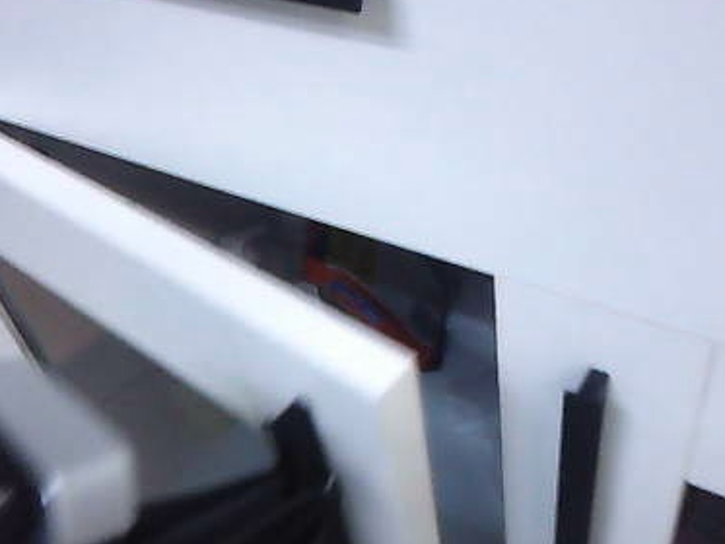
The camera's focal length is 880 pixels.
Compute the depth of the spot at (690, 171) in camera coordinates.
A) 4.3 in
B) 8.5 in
B
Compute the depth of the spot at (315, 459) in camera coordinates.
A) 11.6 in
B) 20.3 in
A
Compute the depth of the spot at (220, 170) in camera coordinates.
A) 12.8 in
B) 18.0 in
A
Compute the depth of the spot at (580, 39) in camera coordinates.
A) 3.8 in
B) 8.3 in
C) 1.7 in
B
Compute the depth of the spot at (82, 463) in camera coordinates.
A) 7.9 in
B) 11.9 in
A
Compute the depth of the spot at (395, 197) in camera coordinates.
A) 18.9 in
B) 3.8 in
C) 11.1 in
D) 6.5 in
C
